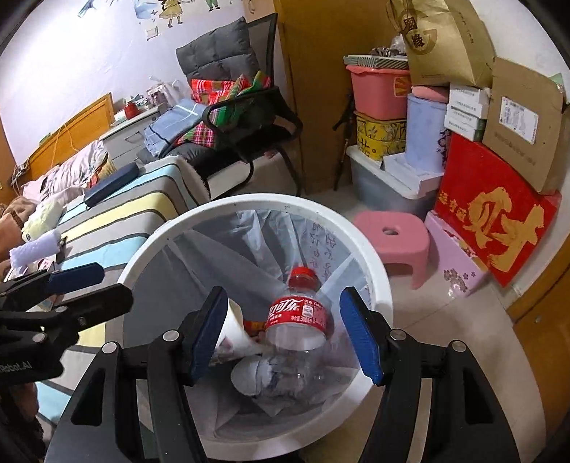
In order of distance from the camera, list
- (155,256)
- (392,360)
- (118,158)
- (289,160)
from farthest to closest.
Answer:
(118,158), (289,160), (155,256), (392,360)

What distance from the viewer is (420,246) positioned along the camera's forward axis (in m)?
0.569

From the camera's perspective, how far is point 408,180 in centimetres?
64.6

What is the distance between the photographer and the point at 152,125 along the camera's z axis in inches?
29.42

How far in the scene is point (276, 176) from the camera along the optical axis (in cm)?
122.3

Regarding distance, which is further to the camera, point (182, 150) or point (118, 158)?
point (118, 158)

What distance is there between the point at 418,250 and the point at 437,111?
430 mm

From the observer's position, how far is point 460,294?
571mm

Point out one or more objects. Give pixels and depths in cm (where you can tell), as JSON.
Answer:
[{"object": "trash bin", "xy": [378, 286], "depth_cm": 14.2}, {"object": "pink stool", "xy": [396, 238], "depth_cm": 60.5}, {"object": "clear plastic bottle", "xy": [298, 322]}]

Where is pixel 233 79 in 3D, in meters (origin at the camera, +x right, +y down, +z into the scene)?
(-0.177, -0.535, 0.636)

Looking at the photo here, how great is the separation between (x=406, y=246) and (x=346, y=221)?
492mm

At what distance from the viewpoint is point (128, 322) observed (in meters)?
0.152

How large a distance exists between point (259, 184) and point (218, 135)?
65.2 centimetres

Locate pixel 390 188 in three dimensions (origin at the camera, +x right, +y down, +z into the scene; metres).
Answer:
(0.377, -0.155, 0.729)

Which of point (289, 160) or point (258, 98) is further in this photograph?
point (289, 160)

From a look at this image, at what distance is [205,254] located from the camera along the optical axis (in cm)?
25.0

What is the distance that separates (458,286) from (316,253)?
26.64 inches

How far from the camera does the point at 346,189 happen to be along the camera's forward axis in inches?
42.20
